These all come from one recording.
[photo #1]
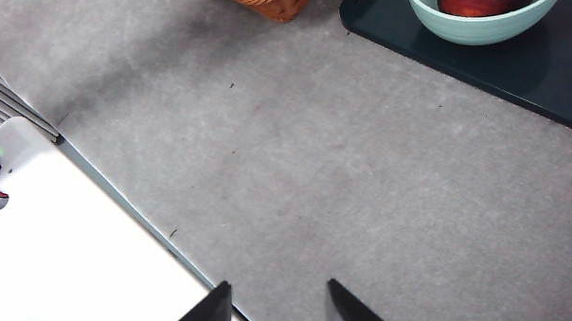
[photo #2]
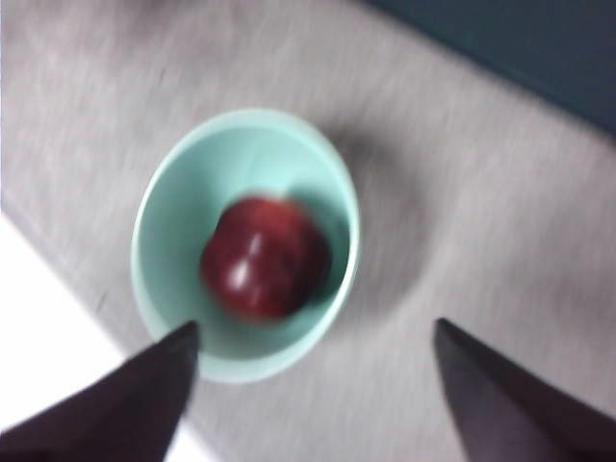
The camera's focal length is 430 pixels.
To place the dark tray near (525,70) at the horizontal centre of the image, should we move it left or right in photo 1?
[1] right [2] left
2
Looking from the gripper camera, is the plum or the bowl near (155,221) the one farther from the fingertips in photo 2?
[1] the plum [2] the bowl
2
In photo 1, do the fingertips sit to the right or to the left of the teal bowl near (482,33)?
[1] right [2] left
2
